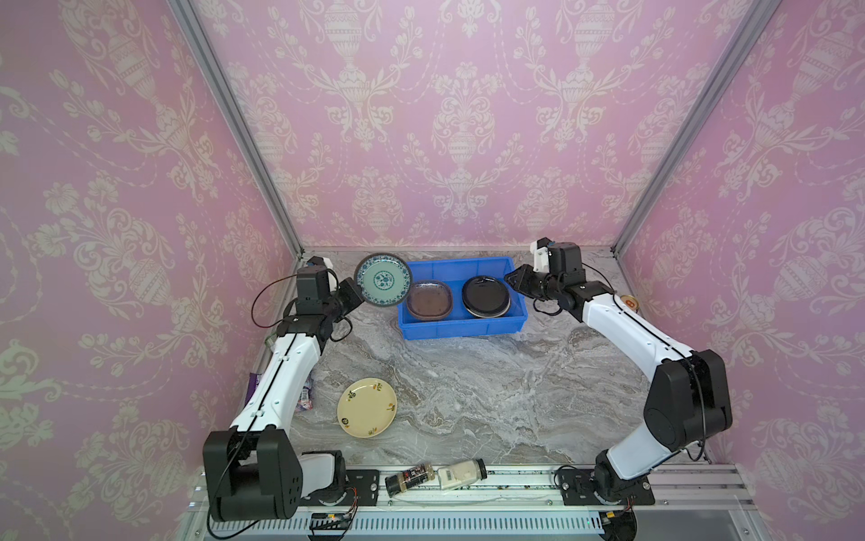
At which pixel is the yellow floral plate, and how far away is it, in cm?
(366, 407), 86.8 cm
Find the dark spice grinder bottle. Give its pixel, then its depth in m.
(395, 484), 0.731 m
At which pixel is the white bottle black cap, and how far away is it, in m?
(462, 474), 0.746 m
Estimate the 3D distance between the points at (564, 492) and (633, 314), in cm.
45.1
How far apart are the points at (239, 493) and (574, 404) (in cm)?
75.9
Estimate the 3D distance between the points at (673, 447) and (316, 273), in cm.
63.3
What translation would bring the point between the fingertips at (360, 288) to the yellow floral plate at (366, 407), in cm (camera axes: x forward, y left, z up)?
1.7, -1.4, -30.8
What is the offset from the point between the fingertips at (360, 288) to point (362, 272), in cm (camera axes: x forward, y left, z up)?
2.1, -0.2, 4.1
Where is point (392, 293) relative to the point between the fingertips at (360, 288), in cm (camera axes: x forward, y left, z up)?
1.5, -8.0, -1.2
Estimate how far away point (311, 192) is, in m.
1.08
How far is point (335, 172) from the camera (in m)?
1.03
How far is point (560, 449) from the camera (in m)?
0.81
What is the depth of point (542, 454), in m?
0.80
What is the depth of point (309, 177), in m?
1.05
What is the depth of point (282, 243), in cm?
118.9
